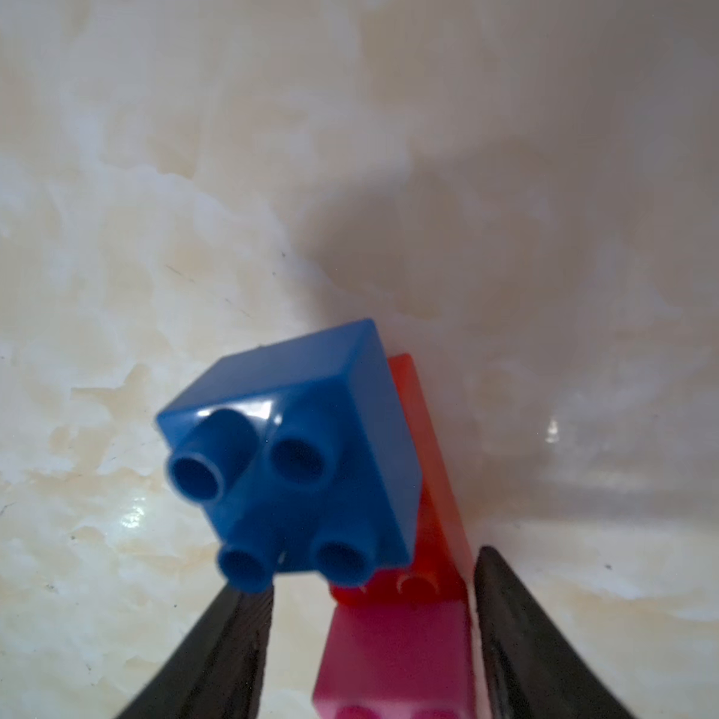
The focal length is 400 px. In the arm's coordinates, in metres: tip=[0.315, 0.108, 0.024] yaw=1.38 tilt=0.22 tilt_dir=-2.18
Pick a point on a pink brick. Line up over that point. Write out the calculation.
Pink brick: pixel (395, 661)
Spot straight below the gripper: (374, 577)
Offset right in the picture ≈ 0.008 m
Offset up in the picture ≈ -0.008 m
Picture right, in the arm's axes = (cos(yaw), sin(yaw)) = (cos(1.38), sin(1.38)) = (0.190, 0.982)
Picture up, in the arm's axes = (-sin(yaw), cos(yaw)) = (-0.982, 0.190)
Move = offset right * picture right + offset up * picture up = 0.008 * (0.190, 0.982) + (-0.008) * (-0.982, 0.190) = (0.009, 0.006) m
New position = tip + move = (0.315, 0.108) + (0.009, 0.006) = (0.324, 0.114) m
Length of the move = sqrt(0.009^2 + 0.006^2) = 0.011 m
Lined up before moving (within 0.02 m)? 0.011 < 0.02, so yes
